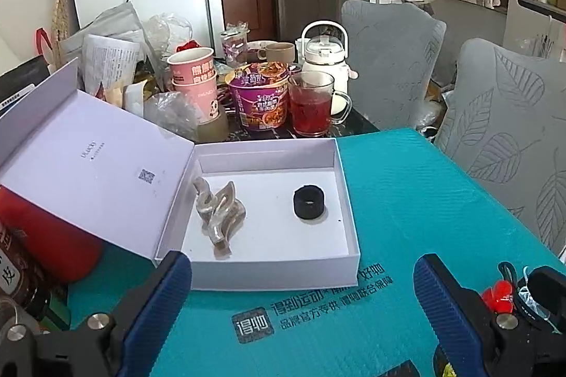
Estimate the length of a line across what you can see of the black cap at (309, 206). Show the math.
Real size ~ 4.7 cm
Opposite edges: (309, 185), (309, 219)
Apparent size = 219 - 185 = 34 px
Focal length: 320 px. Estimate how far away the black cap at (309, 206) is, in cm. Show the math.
Distance from the camera = focal length * real size / apparent size = 320 * 4.7 / 34 = 44.2 cm
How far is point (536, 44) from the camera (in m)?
1.176
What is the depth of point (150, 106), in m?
0.463
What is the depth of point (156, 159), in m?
0.404
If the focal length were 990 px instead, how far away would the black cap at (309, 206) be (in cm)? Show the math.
Distance from the camera = focal length * real size / apparent size = 990 * 4.7 / 34 = 136.9 cm
